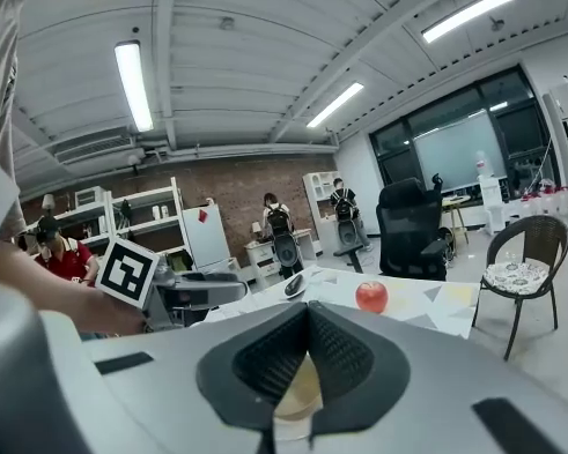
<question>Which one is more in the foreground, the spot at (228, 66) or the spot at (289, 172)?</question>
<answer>The spot at (228, 66).</answer>
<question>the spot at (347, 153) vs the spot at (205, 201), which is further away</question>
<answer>The spot at (347, 153).</answer>
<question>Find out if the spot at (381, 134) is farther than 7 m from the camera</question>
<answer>No.</answer>
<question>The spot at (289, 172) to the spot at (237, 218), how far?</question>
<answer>1.60 m.</answer>
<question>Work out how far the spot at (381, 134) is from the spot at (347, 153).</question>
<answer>0.98 m.</answer>
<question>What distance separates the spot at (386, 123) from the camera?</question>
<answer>3.23 m.</answer>
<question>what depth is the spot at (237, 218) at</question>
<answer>3.33 m.</answer>
